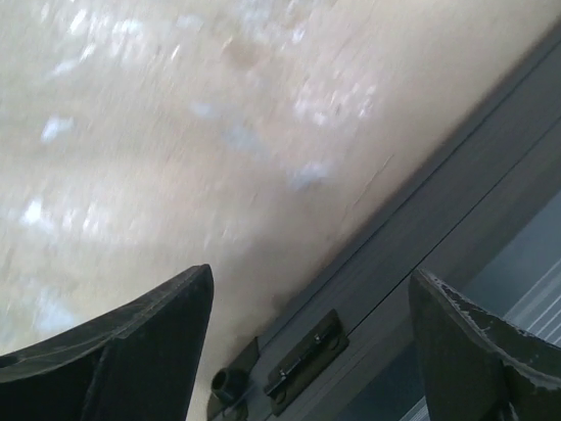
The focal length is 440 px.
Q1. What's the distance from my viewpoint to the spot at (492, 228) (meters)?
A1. Around 0.145 m.

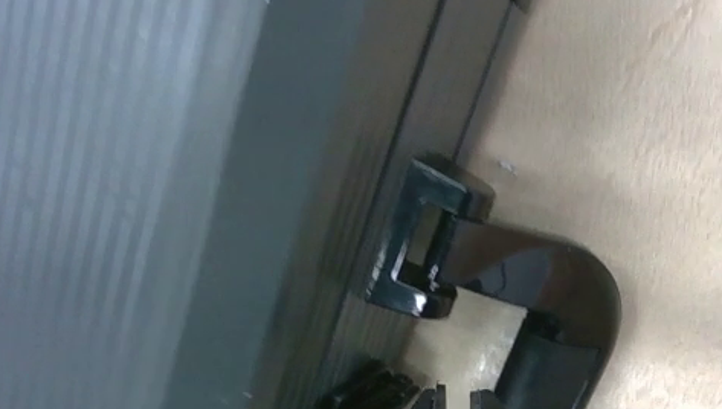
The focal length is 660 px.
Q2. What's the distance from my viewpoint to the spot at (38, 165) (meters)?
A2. Around 0.131 m.

